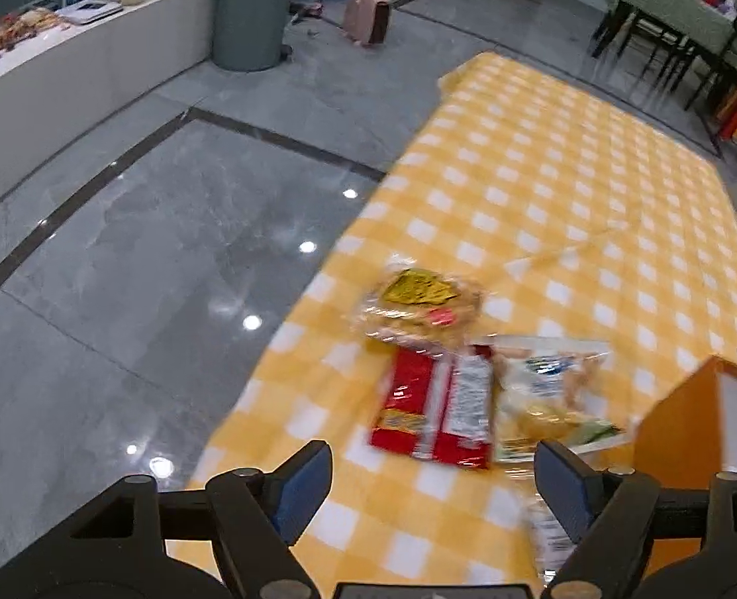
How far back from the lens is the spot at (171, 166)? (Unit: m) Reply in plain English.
About 1.134 metres.
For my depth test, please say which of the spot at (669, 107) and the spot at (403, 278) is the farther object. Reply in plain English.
Probably the spot at (669, 107).
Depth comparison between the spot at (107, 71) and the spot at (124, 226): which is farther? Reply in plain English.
Probably the spot at (107, 71).
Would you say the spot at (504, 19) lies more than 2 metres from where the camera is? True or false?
True.
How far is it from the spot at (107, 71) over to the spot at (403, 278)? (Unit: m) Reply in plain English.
About 1.237 metres, straight-line.
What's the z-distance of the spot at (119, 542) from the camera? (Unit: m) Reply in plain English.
Its depth is about 0.066 metres.
